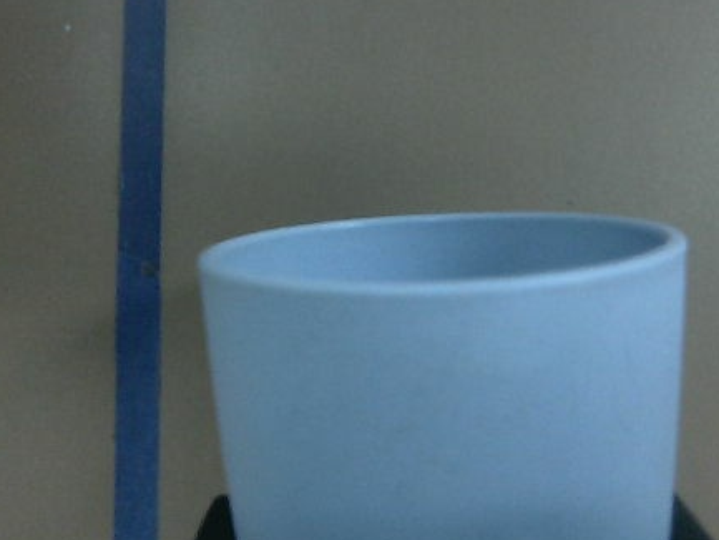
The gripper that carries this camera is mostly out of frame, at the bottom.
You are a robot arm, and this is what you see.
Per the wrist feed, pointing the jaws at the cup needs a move up.
